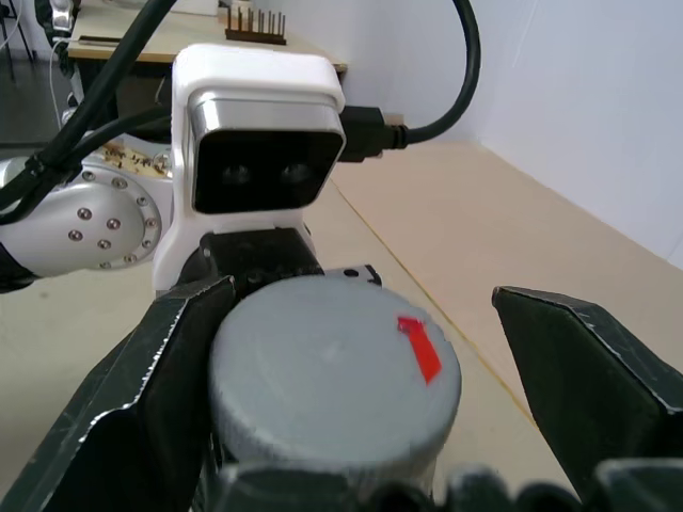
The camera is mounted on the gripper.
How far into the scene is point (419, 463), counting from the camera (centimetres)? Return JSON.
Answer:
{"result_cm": 6.8}
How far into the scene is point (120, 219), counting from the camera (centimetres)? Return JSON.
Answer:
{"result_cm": 18.7}
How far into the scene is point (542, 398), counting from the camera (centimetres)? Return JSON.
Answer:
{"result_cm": 8.1}
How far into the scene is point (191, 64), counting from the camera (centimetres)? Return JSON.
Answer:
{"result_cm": 10.4}
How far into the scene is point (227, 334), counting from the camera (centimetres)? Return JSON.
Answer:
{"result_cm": 8.3}
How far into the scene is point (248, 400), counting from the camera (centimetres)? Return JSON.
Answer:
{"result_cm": 7.2}
